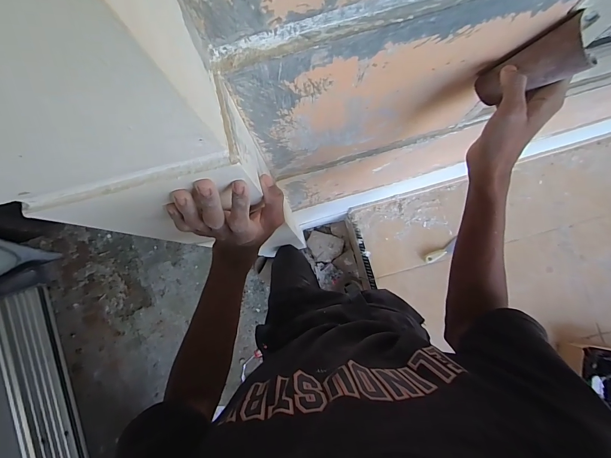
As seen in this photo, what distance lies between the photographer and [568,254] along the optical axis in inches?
49.33

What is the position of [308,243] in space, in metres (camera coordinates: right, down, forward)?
(0.015, 0.067, 1.525)

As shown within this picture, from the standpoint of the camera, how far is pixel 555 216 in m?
1.25

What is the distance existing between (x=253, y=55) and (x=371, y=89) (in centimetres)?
14.7

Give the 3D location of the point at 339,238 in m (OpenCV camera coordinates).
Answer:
(0.154, 0.042, 1.480)

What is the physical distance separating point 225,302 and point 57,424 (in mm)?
1249

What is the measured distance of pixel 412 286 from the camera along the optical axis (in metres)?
1.22

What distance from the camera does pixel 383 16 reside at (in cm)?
24.7

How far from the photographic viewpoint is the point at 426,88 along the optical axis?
0.38m

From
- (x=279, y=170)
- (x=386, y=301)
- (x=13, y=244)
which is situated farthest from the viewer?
(x=13, y=244)

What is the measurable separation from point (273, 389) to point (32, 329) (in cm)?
128.8

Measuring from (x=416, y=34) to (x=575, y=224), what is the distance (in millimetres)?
1351

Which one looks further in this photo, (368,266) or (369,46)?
(368,266)

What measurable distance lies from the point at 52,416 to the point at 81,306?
473mm

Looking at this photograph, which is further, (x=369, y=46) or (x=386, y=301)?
(x=386, y=301)

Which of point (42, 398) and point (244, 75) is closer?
point (244, 75)

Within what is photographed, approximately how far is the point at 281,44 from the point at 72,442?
151.7 centimetres

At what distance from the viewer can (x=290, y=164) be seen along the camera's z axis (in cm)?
51.2

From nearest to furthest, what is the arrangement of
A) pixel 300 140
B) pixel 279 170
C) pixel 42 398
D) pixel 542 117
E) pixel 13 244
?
pixel 542 117
pixel 300 140
pixel 279 170
pixel 13 244
pixel 42 398

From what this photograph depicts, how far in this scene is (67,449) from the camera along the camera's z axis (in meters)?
1.16

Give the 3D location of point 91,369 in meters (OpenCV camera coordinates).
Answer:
(-0.985, 0.648, 1.511)

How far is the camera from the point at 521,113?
32.8 cm

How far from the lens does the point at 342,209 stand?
119.2 centimetres
